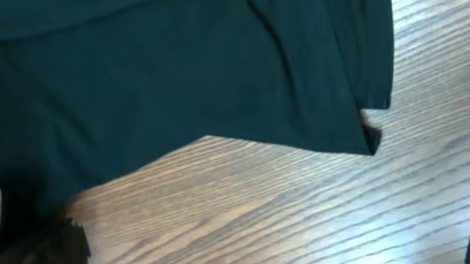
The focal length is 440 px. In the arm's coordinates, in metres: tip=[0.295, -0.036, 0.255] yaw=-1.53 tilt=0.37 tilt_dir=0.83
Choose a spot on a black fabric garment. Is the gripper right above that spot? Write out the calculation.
Black fabric garment: at (159, 14)
Where the gripper would land: (368, 74)
Error right in the image: about -0.184 m
Error up in the image: about 0.047 m
Image right, in the arm's axes = (cos(yaw), sin(yaw)) = (cos(-1.53), sin(-1.53)) = (0.041, -0.999)
Image up, in the arm's axes = (-sin(yaw), cos(yaw)) = (0.999, 0.041)
Move = error right * image right + error up * image up = -0.184 * (0.041, -0.999) + 0.047 * (0.999, 0.041) = (0.039, 0.186) m
Goal = tip + move = (0.295, -0.036) + (0.039, 0.186) = (0.334, 0.150) m
Length of the move = sqrt(0.039^2 + 0.186^2) = 0.190 m
Lined up (within 0.02 m)? 0.190 >= 0.02, so no
